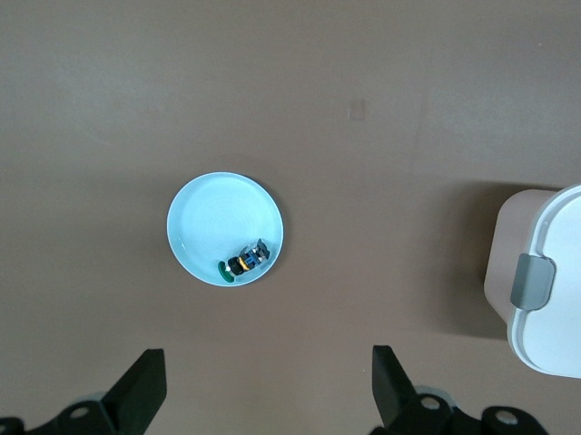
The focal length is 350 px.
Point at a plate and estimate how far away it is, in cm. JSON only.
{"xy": [222, 210], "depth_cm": 55.8}
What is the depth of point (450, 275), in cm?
55.7
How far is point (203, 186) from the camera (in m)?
0.55
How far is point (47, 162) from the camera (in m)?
0.56
